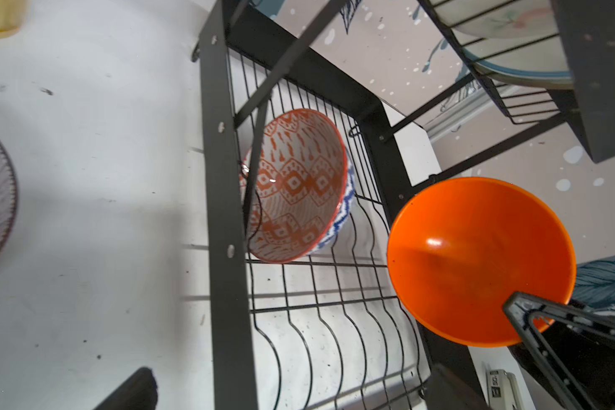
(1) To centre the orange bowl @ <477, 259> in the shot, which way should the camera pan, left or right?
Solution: Right
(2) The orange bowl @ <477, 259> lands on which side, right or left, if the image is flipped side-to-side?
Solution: Left
